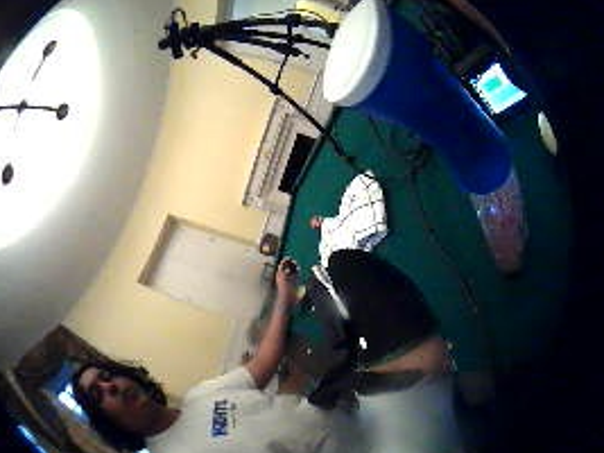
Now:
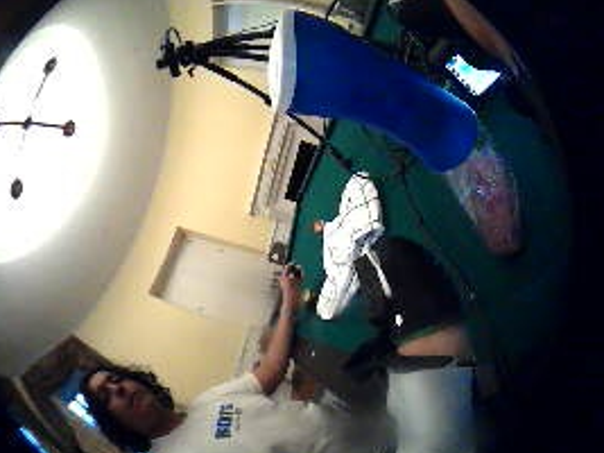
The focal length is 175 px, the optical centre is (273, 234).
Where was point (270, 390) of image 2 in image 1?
[263, 384]
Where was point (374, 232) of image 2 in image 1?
[377, 234]
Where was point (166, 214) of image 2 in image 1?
[156, 200]
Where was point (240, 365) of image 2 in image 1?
[231, 356]
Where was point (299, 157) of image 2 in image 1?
[296, 148]
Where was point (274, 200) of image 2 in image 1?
[268, 190]
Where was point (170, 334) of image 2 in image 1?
[159, 322]
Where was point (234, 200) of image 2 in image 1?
[227, 188]
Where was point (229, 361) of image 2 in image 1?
[219, 351]
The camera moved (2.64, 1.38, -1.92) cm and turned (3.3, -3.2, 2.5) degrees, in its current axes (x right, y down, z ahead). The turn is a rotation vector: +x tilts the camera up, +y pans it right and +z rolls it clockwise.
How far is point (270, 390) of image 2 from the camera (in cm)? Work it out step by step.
Same point in image 1: (263, 384)
Lens distortion: too large to triangulate
Depth by eye ≈ 51.0 cm
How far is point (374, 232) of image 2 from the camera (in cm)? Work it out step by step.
Same point in image 1: (377, 234)
Lens distortion: too large to triangulate
Depth by eye ≈ 34.3 cm
